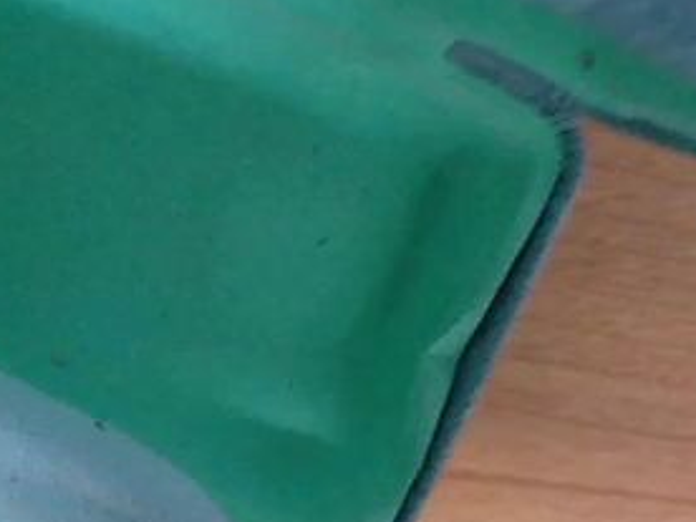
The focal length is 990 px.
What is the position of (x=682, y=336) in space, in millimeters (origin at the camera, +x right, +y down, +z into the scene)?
(45, 10, 142)

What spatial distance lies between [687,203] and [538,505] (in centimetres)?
4.6

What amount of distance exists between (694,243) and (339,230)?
0.05 m

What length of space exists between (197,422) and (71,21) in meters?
0.05

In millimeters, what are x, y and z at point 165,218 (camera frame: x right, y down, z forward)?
(-23, -5, 123)

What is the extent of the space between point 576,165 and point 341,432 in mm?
44

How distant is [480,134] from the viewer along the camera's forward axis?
0.12 meters

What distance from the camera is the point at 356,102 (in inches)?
4.88

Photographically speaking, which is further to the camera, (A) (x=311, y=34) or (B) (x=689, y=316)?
(B) (x=689, y=316)

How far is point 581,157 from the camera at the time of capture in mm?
127

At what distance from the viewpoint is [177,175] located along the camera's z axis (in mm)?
122

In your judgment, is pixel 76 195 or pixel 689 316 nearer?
pixel 76 195

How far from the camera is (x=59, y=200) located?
0.12 meters

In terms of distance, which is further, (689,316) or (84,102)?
(689,316)

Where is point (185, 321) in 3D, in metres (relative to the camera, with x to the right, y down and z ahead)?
(-0.021, 0.008, 0.125)

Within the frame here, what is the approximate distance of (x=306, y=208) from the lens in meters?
0.13

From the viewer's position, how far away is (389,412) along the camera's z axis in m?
0.12

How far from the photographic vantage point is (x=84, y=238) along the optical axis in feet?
0.40

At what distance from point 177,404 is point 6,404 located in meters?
0.04

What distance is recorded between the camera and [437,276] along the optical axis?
0.12 m

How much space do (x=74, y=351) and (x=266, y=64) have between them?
1.71 inches
